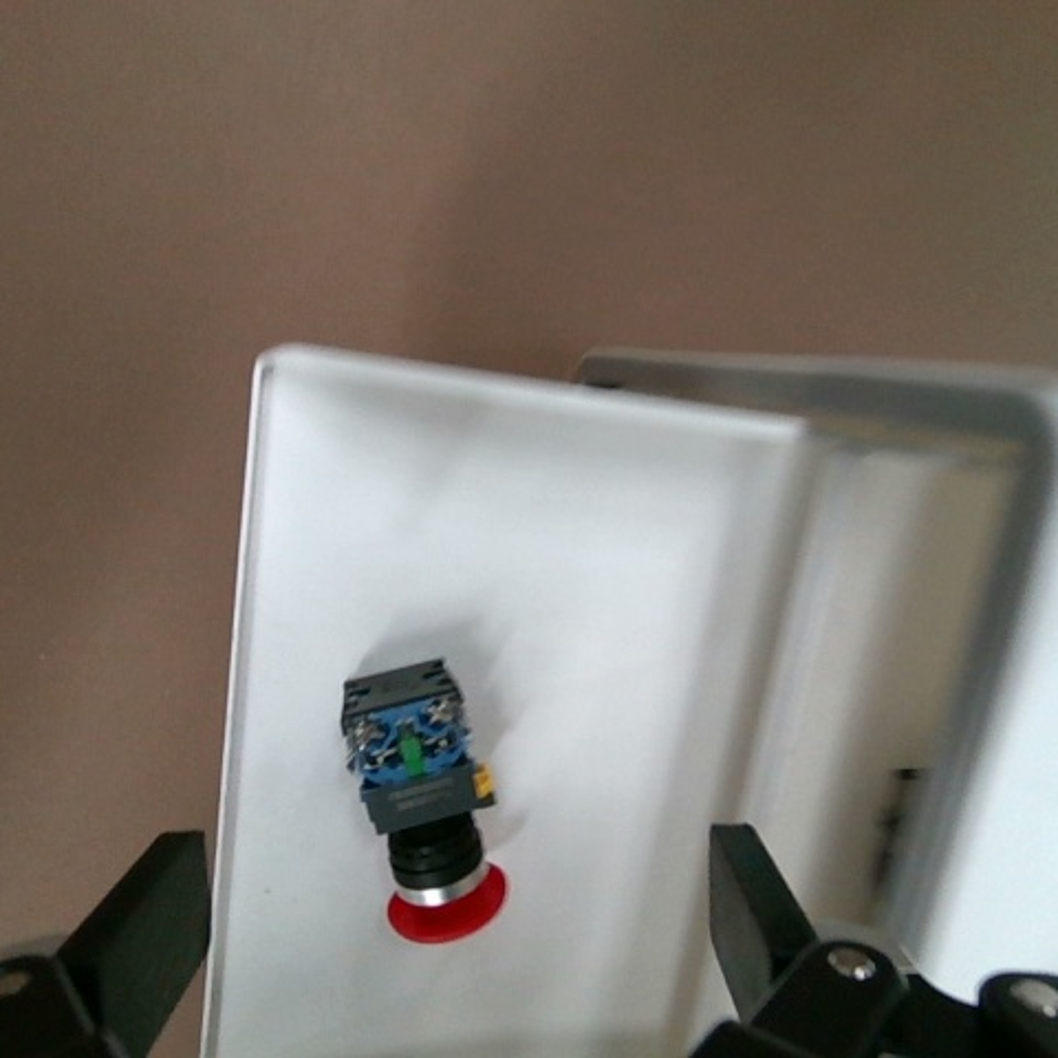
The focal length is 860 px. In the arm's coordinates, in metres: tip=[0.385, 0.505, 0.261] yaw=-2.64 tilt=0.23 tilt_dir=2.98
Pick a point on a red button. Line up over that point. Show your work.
Red button: pixel (428, 818)
Where the gripper would land: (415, 647)
Offset right in the picture ≈ -0.001 m
Offset up in the picture ≈ -0.039 m
Picture right, in the arm's axes = (cos(yaw), sin(yaw)) = (cos(-2.64), sin(-2.64)) = (-0.877, -0.481)
Picture up, in the arm's axes = (-sin(yaw), cos(yaw)) = (0.481, -0.877)
Move = offset right × picture right + offset up × picture up = -0.001 × (-0.877, -0.481) + (-0.039) × (0.481, -0.877) = (-0.018, 0.035) m
Goal = tip + move = (0.385, 0.505) + (-0.018, 0.035) = (0.367, 0.540) m
Length of the move = √((-0.018)² + 0.035²) = 0.039 m
Already lined up (within 0.02 m)? 0.039 ≥ 0.02, so no
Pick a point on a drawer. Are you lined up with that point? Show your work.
Drawer: pixel (333, 660)
Where the gripper would land: (415, 647)
Offset right in the picture ≈ -0.025 m
Offset up in the picture ≈ -0.001 m
Picture right, in the arm's axes = (cos(yaw), sin(yaw)) = (cos(-2.64), sin(-2.64)) = (-0.877, -0.481)
Picture up, in the arm's axes = (-sin(yaw), cos(yaw)) = (0.481, -0.877)
Move = offset right × picture right + offset up × picture up = -0.025 × (-0.877, -0.481) + (-0.001) × (0.481, -0.877) = (0.021, 0.013) m
Goal = tip + move = (0.385, 0.505) + (0.021, 0.013) = (0.406, 0.518) m
Length of the move = √(0.021² + 0.013²) = 0.025 m
Lined up (within 0.02 m)? 0.025 ≥ 0.02, so no
